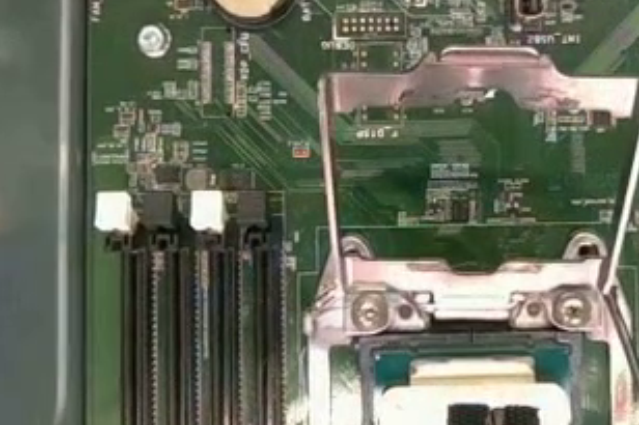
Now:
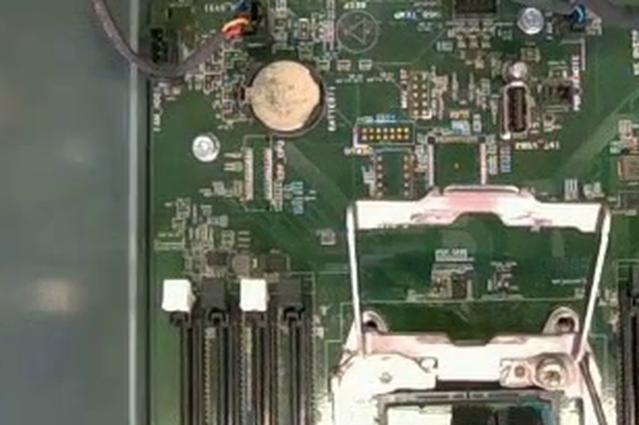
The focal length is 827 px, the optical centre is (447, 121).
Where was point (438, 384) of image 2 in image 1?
[434, 324]
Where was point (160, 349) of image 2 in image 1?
[98, 283]
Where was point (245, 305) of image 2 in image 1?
[198, 223]
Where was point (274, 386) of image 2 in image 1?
[235, 327]
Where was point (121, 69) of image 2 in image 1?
out of view
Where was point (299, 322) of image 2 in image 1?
[265, 246]
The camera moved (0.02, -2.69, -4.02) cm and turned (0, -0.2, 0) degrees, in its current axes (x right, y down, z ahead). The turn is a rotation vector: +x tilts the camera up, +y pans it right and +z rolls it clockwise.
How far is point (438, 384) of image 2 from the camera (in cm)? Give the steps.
In image 1: (434, 324)
Lens distortion: small
Corrected for the turn = (434, 324) rotated by (0, 0.2, 0) degrees = (437, 324)
Disparity in y = 324 - 384 = -60 px
Pixels from centre = 324 - 121 = 203 px
Depth = (focal length × move down - pixels from centre × move ahead) / disparity = (827 × (-2.69) - 203 × (-4.02)) / (-60) = (-2224.63 - (-816.06)) / (-60) = -1408.57 / (-60) = 23.5 cm
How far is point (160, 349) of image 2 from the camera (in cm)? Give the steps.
In image 1: (98, 283)
Lens distortion: small
Corrected for the turn = (98, 283) rotated by (0, 0.2, 0) degrees = (101, 283)
Disparity in y = 283 - 349 = -66 px
Pixels from centre = 283 - 121 = 162 px
Depth = (focal length × move down - pixels from centre × move ahead) / disparity = (827 × (-2.69) - 162 × (-4.02)) / (-66) = (-2224.63 - (-651.24)) / (-66) = -1573.39 / (-66) = 23.8 cm
